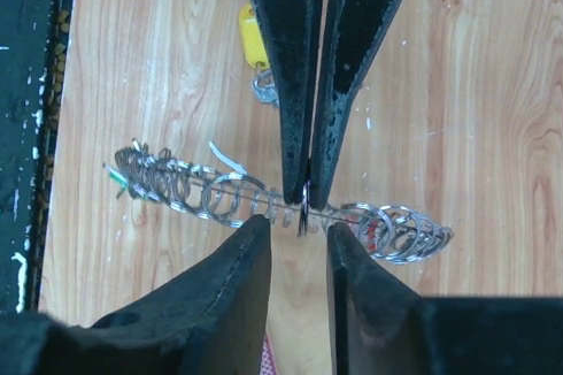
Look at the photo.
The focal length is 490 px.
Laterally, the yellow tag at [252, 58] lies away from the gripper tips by 4.0 centimeters to the left.
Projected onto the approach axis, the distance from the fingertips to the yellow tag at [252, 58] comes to 20.2 centimeters.
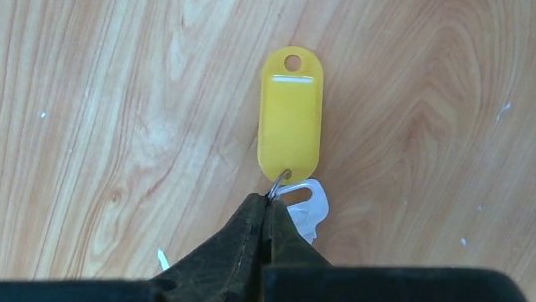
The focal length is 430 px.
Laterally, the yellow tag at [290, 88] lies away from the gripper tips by 0.9 centimeters to the right.
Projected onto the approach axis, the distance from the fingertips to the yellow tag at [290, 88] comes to 3.3 centimeters.
